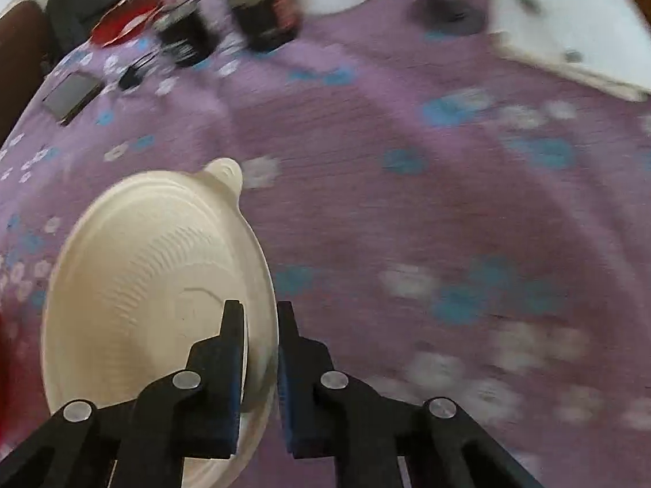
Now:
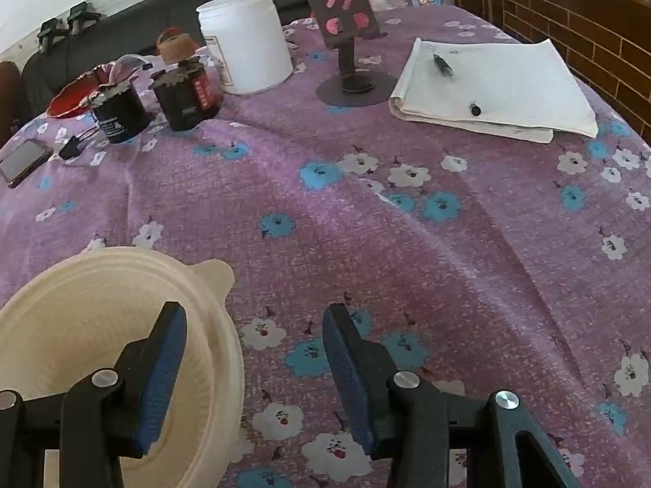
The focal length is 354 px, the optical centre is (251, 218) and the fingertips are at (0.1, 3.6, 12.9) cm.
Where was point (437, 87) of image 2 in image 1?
[530, 26]
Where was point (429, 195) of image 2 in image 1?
[541, 140]
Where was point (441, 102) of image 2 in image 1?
[538, 44]
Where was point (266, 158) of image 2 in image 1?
[376, 86]
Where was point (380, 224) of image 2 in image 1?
[506, 166]
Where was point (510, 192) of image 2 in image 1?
[608, 147]
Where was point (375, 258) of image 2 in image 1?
[509, 204]
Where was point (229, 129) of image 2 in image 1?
[321, 52]
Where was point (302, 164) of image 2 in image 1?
[417, 94]
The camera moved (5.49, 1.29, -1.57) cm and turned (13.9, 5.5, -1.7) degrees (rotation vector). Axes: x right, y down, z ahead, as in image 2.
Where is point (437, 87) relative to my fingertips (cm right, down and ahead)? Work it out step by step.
In image 1: (530, 26)
Lens distortion: too large to triangulate
Estimated depth ≈ 26.5 cm
Right of the camera ≈ 16.4 cm
Down from the camera ≈ -11.6 cm
From the fingertips = (right, down, depth) - fingertips = (16.4, -11.6, 26.5) - (0.1, 3.6, 12.9) = (16.3, -15.2, 13.6) cm
Between the fingers? no
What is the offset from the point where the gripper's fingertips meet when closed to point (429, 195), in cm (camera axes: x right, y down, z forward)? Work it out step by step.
In image 1: (541, 140)
Lens distortion: too large to triangulate
Estimated depth ≈ 19.6 cm
Right of the camera ≈ 10.9 cm
Down from the camera ≈ -1.4 cm
From the fingertips = (right, down, depth) - fingertips = (10.9, -1.4, 19.6) - (0.1, 3.6, 12.9) = (10.8, -5.0, 6.7) cm
Between the fingers? no
